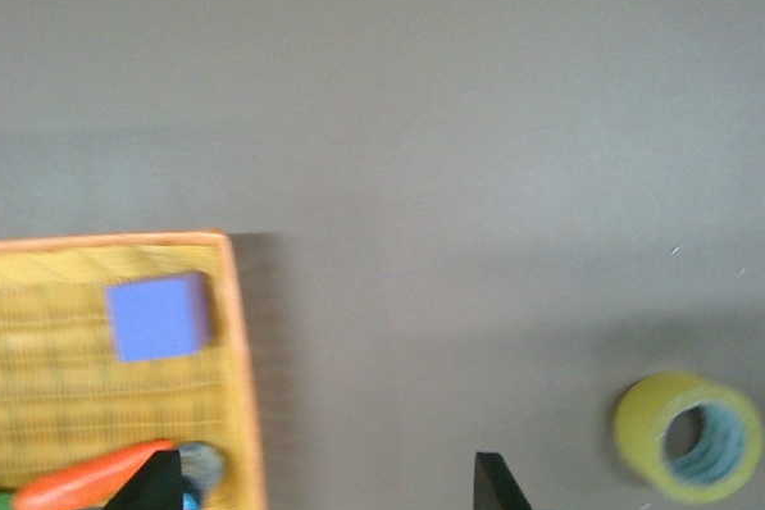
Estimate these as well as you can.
[request] Which ways, and how much each, should the gripper shift so its fingertips land on the carrot near 77,487 in cm?
[reply] 23.6 centimetres left, 13.0 centimetres down, 25.4 centimetres forward
[request] Along the gripper's pointing direction, how far is the fingertip plane from the tape near 701,477 in cm?
[reply] approximately 27.5 centimetres
[request] Side offset from my fingertips to the basket near 42,397 in cm?
[reply] 28.0 centimetres left
[request] Does the tape near 701,477 lie left or right of the jaws?
[reply] right
[request] What's the depth to the basket near 42,397 in cm?
[reply] approximately 45.1 centimetres
